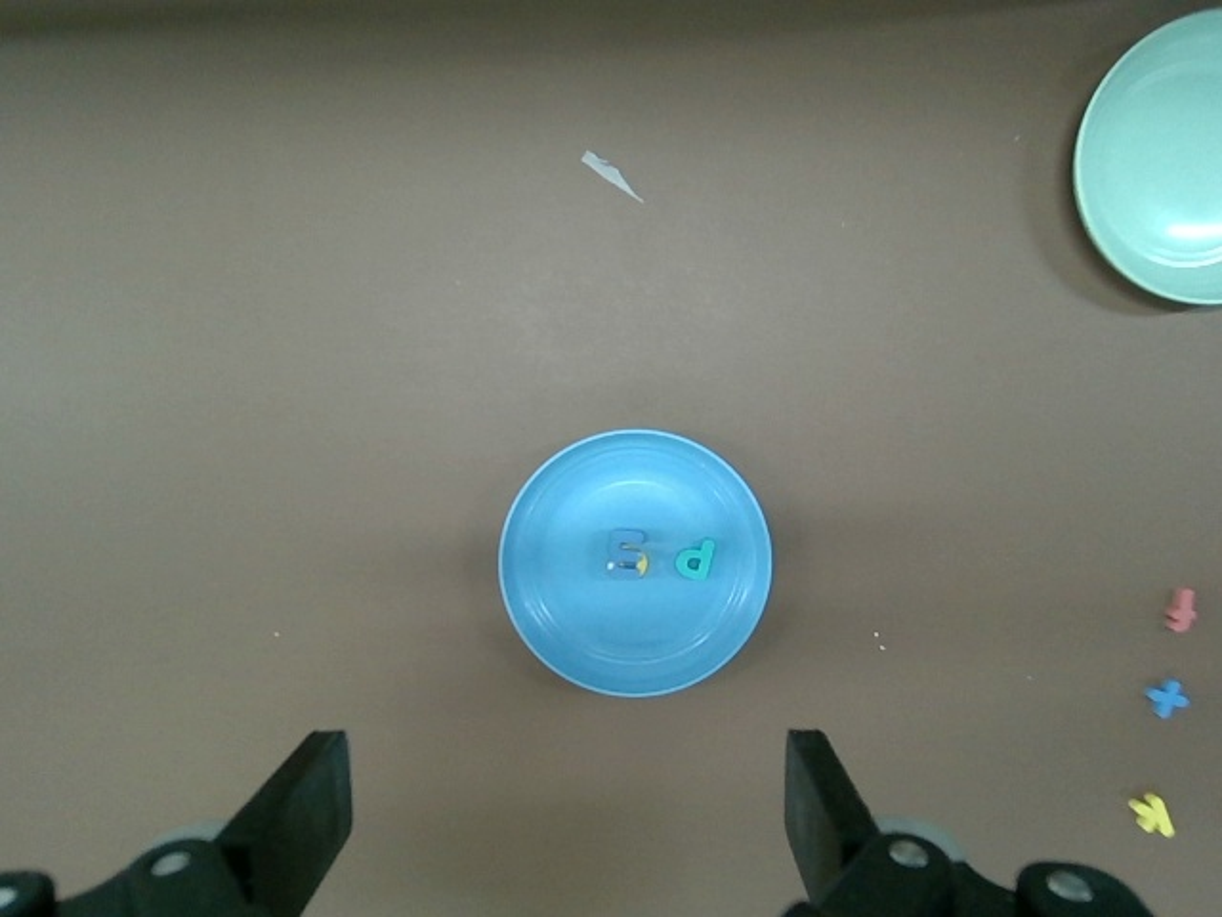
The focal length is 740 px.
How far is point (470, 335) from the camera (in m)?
0.547
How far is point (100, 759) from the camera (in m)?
0.577
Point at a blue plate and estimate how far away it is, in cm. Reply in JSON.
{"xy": [634, 539], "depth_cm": 55.0}
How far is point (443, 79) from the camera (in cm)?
53.0
